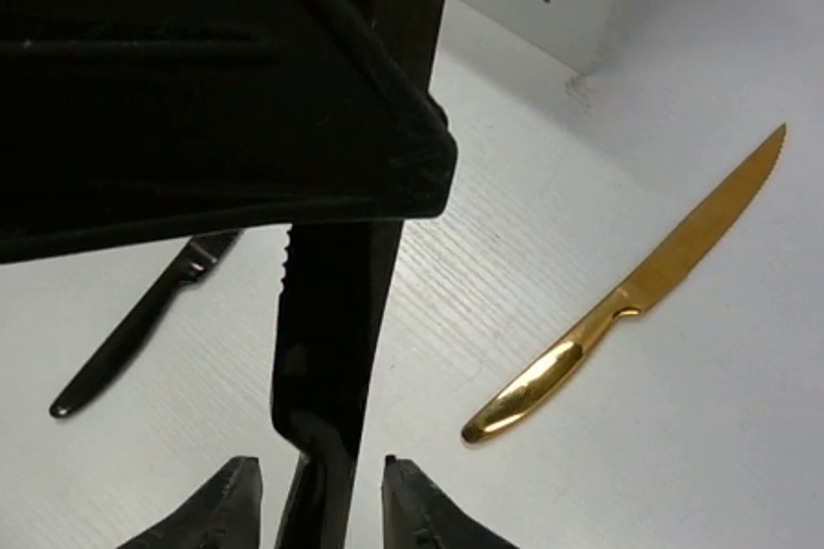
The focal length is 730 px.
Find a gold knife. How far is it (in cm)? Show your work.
Pixel: (674, 259)
Endpoints: (478, 442), (776, 161)
Size in the image = √((776 − 478)² + (442 − 161)²) = 410 px
Physical size ≈ 19.6 cm
Distance = focal length × physical size ÷ size in the image = 730 × 19.6 ÷ 410 = 34.9 cm
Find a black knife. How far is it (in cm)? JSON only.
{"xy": [200, 256], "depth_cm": 37.8}
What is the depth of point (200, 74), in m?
0.092
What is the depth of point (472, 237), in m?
0.360
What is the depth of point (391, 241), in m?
0.136
